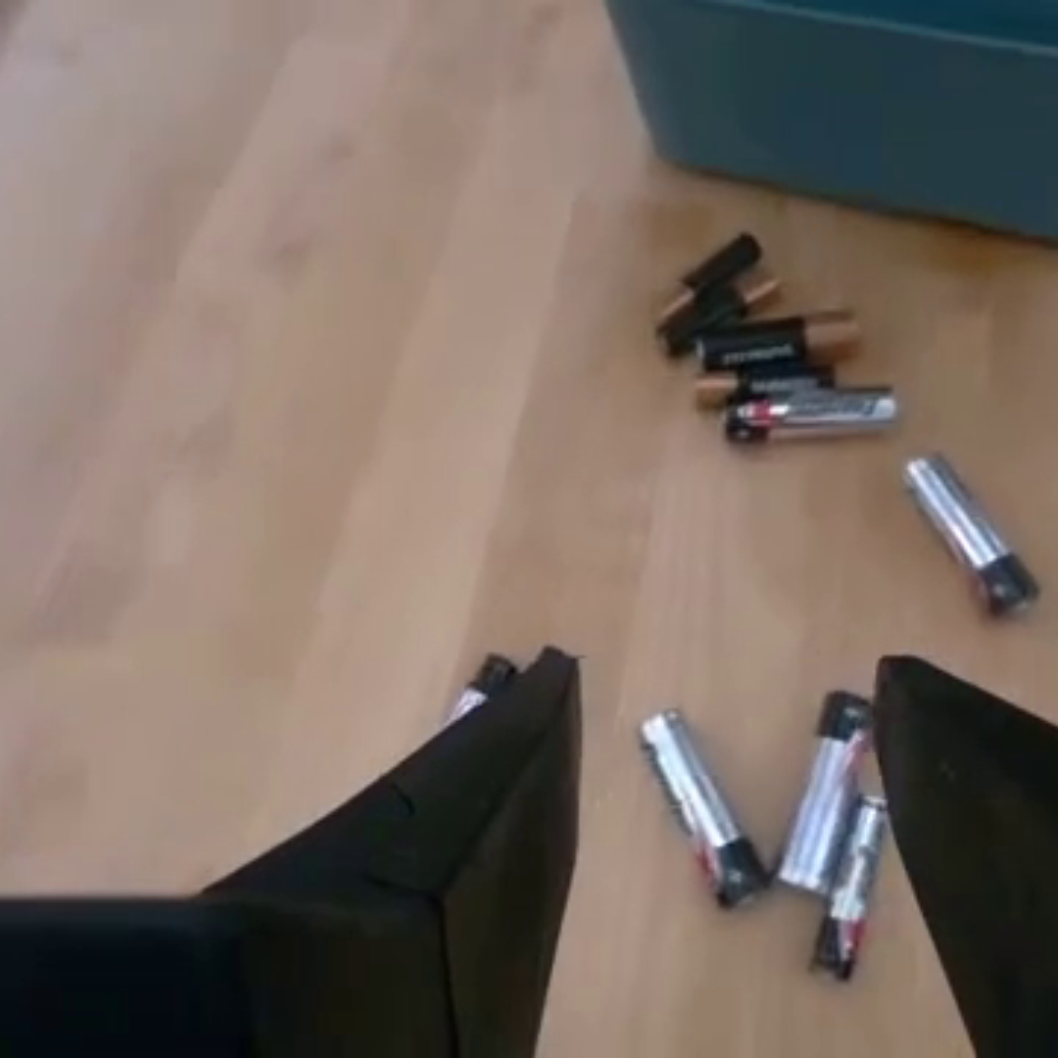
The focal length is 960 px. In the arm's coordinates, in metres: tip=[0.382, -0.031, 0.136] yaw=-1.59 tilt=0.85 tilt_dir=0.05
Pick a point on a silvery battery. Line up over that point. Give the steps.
Silvery battery: at (844, 915)
Where the gripper would land: (744, 883)
Offset right in the picture ~ 0.023 m
Offset up in the picture ~ -0.007 m
Picture right, in the arm's axes = (cos(yaw), sin(yaw)) = (cos(-1.59), sin(-1.59)) = (-0.019, -1.000)
Picture up, in the arm's axes = (-sin(yaw), cos(yaw)) = (1.000, -0.019)
Move = offset right * picture right + offset up * picture up = 0.023 * (-0.019, -1.000) + (-0.007) * (1.000, -0.019) = (-0.007, -0.023) m
Target = tip + move = (0.382, -0.031) + (-0.007, -0.023) = (0.375, -0.054) m
Length of the move = sqrt((-0.007)**2 + (-0.023)**2) = 0.024 m
Already lined up (within 0.02 m)? 0.024 >= 0.02, so no
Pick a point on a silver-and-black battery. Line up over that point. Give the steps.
Silver-and-black battery: at (700, 812)
Where the gripper would land: (744, 883)
Offset right in the picture ~ -0.009 m
Offset up in the picture ~ 0.017 m
Picture right, in the arm's axes = (cos(yaw), sin(yaw)) = (cos(-1.59), sin(-1.59)) = (-0.019, -1.000)
Picture up, in the arm's axes = (-sin(yaw), cos(yaw)) = (1.000, -0.019)
Move = offset right * picture right + offset up * picture up = -0.009 * (-0.019, -1.000) + 0.017 * (1.000, -0.019) = (0.017, 0.009) m
Target = tip + move = (0.382, -0.031) + (0.017, 0.009) = (0.399, -0.022) m
Length of the move = sqrt(0.017**2 + 0.009**2) = 0.019 m
Already lined up (within 0.02 m)? 0.019 < 0.02, so yes
